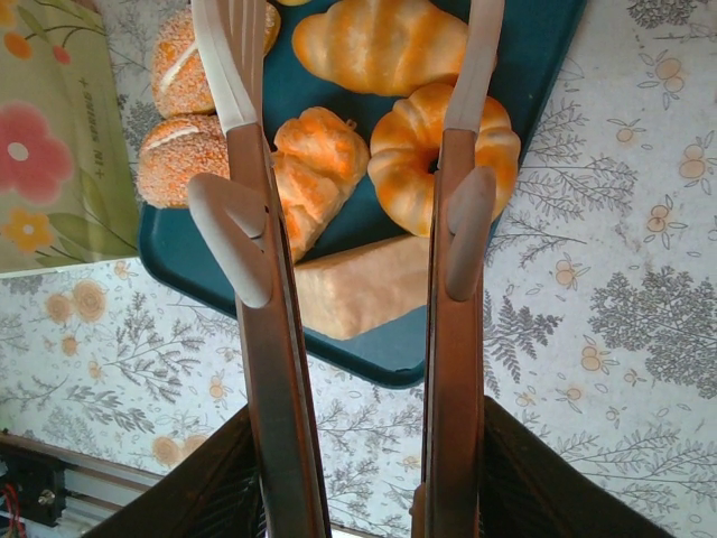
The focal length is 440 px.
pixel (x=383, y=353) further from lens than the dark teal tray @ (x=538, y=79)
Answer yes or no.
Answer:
Yes.
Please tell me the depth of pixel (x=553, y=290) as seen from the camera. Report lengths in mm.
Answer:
Somewhere near 288mm.
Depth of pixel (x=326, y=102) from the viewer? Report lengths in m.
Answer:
About 0.311m from the camera.
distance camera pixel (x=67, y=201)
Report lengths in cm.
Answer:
The depth is 32.4cm.
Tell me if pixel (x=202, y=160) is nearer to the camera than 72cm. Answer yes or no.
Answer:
Yes.
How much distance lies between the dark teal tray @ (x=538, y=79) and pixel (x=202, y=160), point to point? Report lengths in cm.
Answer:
approx 22.4cm
